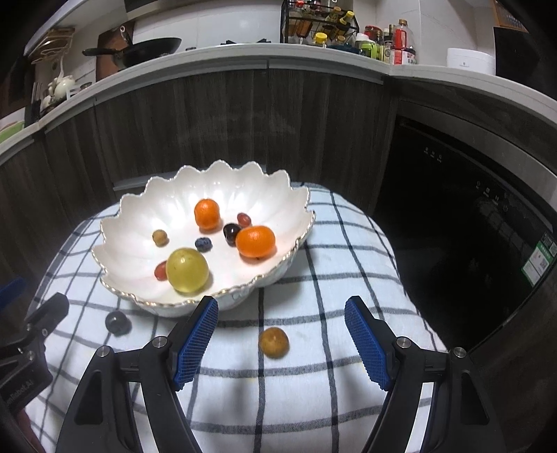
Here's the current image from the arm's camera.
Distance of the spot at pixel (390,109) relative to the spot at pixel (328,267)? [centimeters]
Around 60.2 cm
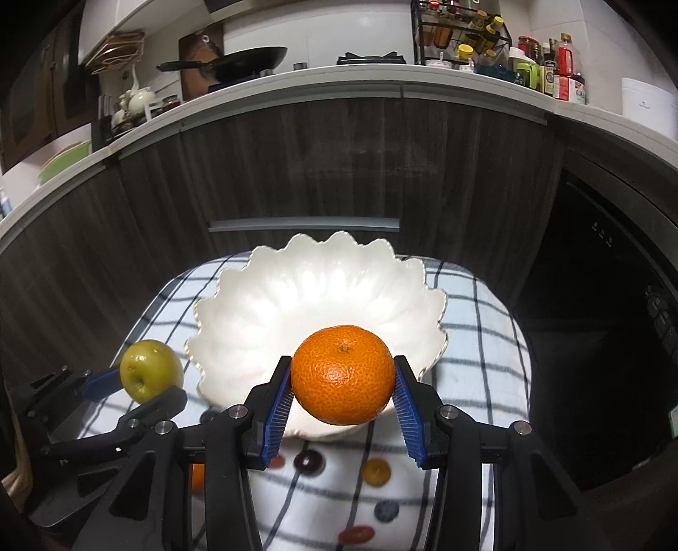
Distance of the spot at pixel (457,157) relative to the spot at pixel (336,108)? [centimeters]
Around 29.0 cm
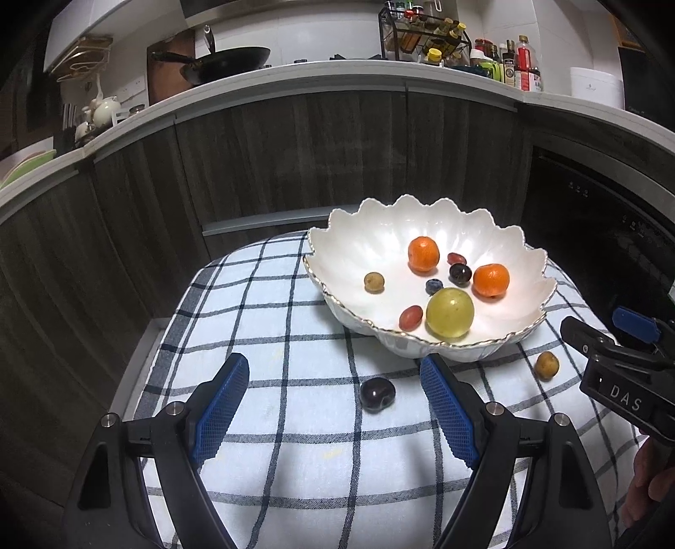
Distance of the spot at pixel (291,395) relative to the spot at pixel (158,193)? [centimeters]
Around 70.0 cm
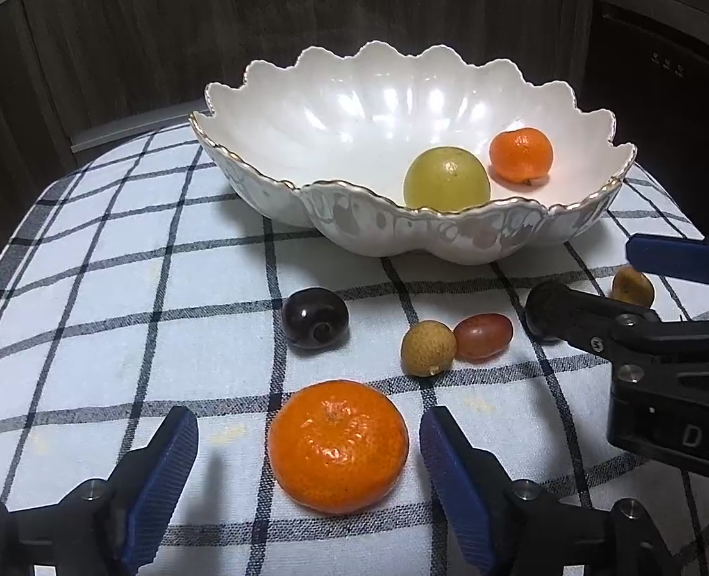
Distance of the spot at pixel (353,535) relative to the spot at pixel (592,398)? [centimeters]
Around 11.7 cm
